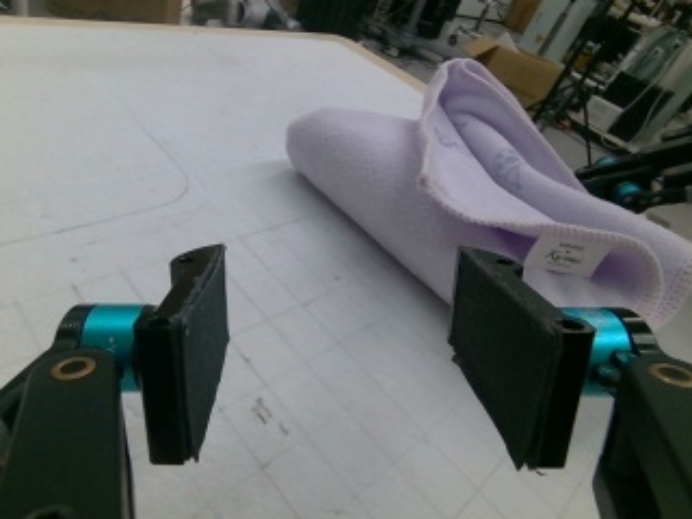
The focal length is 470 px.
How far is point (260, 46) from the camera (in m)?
0.457
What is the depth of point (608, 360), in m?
0.073
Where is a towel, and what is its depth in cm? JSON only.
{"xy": [450, 180], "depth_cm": 21.2}
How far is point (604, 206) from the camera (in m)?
0.214
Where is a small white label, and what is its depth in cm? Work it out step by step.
Location: (559, 254)
Opposite edges: (530, 249), (600, 262)
Apparent size = √((600 − 530)² + (262 − 249)²) = 71 px
Physical size ≈ 3.1 cm
Distance = focal length × physical size / apparent size = 470 × 3.1 / 71 = 20.5 cm
